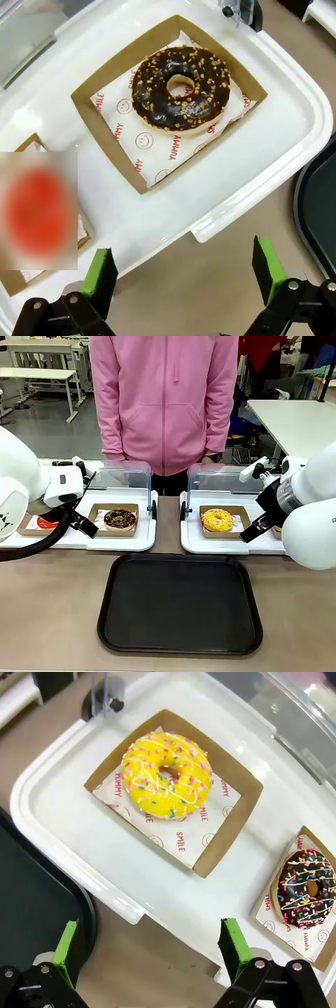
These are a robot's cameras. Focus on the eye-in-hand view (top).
- Please tell me the depth of the spot at 264,66 as seen from the camera. [cm]
- Around 23.0 cm.
- I'd like the distance from the camera to the spot at 219,146. [cm]
- Around 23.8 cm.
- How much distance separates the camera from the spot at 87,256 (cm)?
- Around 24.5 cm.
